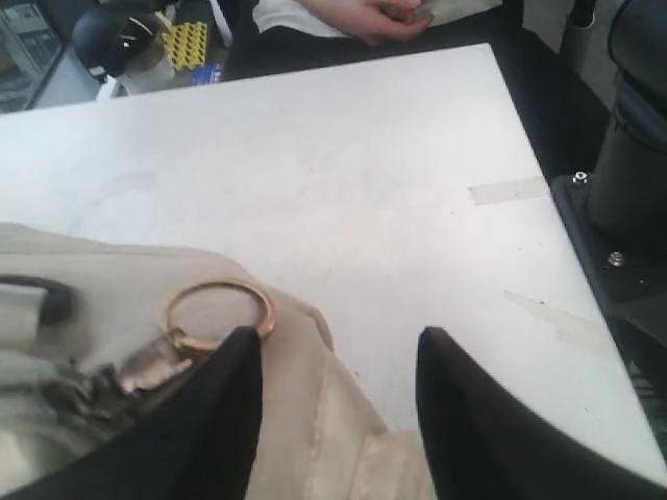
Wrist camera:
Q: Estimate depth: the spot at pixel (346, 183). In centimeters, please. Tell me briefly.
A: 43.7 cm, roughly.
Q: As seen in the photo, which lies farther from the camera: the spot at pixel (244, 473) or the spot at pixel (381, 302)? Tell me briefly.
A: The spot at pixel (381, 302) is further.
Q: camera to the spot at pixel (523, 91) distance pls
In centimeters, please. Tell me briefly.
A: Roughly 52.2 cm from the viewpoint.
Q: Determine whether the spot at pixel (449, 203) or the spot at pixel (226, 421) is closer to the camera. Tell me briefly.
A: Should be the spot at pixel (226, 421).
Q: How much distance lies between the spot at pixel (523, 91) and the spot at pixel (381, 302), point to point (centimeters)? Tell me briefly.
A: About 29.9 cm, straight-line.
Q: Please tell me the depth of the spot at pixel (206, 423) as seen from the camera. In centimeters, please. Tell me briefly.
A: 7.8 cm, roughly.
Q: Give an estimate of the distance between the spot at pixel (346, 183) and the spot at pixel (206, 423). In centimeters, please. Tell me briefly.
A: It's about 36.7 cm.
